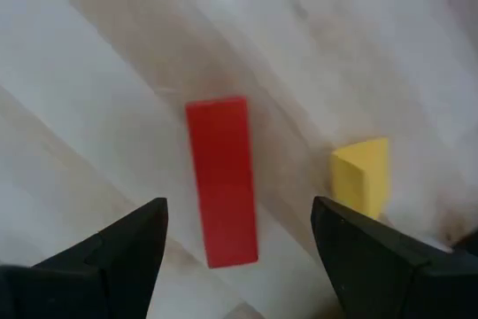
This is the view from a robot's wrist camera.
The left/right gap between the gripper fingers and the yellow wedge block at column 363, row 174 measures 5.5 cm right.
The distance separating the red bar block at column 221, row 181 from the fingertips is 2.0 cm.
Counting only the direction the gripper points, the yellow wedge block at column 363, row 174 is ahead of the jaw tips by 2.1 cm.
